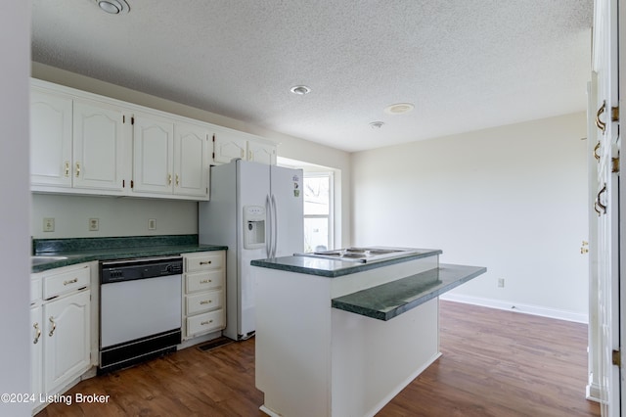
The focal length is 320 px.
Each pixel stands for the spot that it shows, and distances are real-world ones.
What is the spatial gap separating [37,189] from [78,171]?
289 mm

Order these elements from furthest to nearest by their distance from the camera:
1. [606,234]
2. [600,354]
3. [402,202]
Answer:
1. [402,202]
2. [600,354]
3. [606,234]

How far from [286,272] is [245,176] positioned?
1.58 metres

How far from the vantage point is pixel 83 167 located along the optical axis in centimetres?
252

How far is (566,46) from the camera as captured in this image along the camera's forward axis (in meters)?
2.33

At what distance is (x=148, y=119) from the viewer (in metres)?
2.91

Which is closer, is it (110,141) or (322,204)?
(110,141)

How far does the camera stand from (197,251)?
9.88ft

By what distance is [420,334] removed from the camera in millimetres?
2521

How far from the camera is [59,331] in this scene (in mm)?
2092

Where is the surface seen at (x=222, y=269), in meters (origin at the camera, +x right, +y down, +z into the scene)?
(-0.93, 0.63, 3.23)

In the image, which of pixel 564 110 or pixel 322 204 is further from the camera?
pixel 322 204

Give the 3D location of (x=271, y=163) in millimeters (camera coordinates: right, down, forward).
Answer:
(-528, -566, 4012)

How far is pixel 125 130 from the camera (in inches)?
109

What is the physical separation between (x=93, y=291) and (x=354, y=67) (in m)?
2.70

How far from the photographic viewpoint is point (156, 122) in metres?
2.98

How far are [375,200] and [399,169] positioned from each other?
68cm

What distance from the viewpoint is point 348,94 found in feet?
10.4

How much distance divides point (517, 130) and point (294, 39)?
11.3 ft

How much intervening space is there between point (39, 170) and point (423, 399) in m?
3.14

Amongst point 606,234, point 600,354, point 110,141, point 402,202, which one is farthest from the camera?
point 402,202

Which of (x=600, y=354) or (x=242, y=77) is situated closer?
(x=600, y=354)

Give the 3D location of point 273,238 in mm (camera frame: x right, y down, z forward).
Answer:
(-427, 322, 3404)
